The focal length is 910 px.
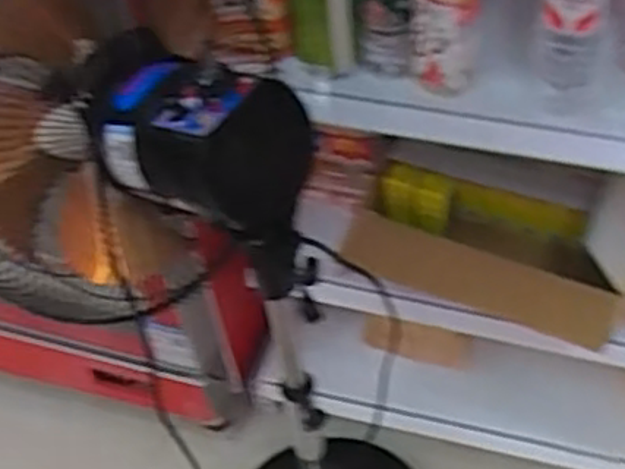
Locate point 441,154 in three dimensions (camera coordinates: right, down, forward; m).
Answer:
(0.155, -0.096, 1.089)

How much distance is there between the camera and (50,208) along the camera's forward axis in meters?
0.718

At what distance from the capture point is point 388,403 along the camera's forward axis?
51.34 inches

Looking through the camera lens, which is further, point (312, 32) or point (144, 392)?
point (144, 392)

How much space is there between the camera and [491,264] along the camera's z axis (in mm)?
1043

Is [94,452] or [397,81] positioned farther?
[94,452]

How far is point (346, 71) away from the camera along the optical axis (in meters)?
0.992

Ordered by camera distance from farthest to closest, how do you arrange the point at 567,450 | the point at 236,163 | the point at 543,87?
the point at 567,450 > the point at 543,87 > the point at 236,163

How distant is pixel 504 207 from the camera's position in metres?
1.156

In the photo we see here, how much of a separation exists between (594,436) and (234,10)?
2.502 feet

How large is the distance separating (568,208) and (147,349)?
23.76 inches

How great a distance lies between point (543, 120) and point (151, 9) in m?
0.396

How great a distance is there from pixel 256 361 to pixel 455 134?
575 mm

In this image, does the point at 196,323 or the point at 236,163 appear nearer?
the point at 236,163

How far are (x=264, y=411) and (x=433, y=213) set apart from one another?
0.448 meters

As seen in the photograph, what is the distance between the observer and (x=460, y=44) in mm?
899

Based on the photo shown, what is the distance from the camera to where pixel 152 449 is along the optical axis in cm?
145.0

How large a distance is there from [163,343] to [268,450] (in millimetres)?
256

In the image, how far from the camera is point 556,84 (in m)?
0.913

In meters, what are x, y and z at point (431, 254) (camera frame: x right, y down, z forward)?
(0.141, 0.023, 1.073)

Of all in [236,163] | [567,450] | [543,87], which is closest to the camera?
[236,163]

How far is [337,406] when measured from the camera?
132.5cm

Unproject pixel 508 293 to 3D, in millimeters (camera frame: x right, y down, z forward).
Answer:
(226, 68, 1036)
